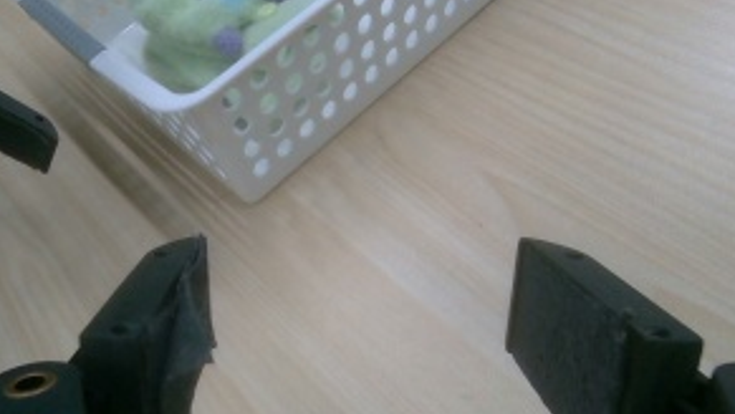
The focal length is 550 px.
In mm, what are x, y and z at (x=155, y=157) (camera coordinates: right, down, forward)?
(-121, -28, 304)

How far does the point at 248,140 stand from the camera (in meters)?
0.241

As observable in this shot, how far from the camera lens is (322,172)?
281 millimetres

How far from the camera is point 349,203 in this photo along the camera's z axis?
10.58 inches

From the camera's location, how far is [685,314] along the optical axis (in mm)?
220

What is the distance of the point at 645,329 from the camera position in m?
0.069

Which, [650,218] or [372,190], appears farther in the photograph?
[372,190]

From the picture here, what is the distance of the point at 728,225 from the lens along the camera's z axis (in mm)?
238

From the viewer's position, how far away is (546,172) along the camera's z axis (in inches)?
10.37

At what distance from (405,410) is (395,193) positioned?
103mm

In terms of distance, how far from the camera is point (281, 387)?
22.2 centimetres

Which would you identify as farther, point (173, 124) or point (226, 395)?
point (173, 124)

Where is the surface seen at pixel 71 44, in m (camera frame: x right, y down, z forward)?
(-0.132, -0.073, 0.235)

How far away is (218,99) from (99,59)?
0.061 m

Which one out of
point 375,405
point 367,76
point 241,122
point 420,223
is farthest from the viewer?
point 367,76

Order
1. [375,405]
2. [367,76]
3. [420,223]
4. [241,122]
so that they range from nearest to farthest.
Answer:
[375,405] < [241,122] < [420,223] < [367,76]

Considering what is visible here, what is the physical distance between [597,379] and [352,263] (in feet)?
0.588

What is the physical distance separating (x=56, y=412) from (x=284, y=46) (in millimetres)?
189

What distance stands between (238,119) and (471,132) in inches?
4.58

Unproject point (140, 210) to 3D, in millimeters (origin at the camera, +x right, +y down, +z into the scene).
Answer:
(-122, 2, 285)

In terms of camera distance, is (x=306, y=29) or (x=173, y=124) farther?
(x=173, y=124)

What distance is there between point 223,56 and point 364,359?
0.175 meters

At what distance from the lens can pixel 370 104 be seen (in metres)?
0.297
